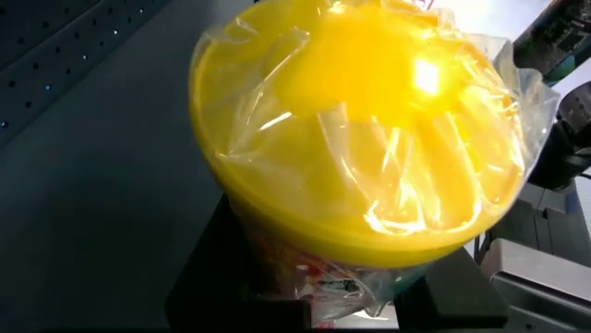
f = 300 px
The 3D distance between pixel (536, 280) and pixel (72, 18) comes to 610 mm.
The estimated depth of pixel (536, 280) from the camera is 391 mm.
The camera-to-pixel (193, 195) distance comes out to 267 mm.
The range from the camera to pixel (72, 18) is 286 mm.
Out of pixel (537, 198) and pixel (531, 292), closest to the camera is pixel (531, 292).
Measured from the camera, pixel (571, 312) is 381 mm away.
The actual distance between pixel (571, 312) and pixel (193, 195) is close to 480 mm.
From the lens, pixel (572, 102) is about 406 mm away.
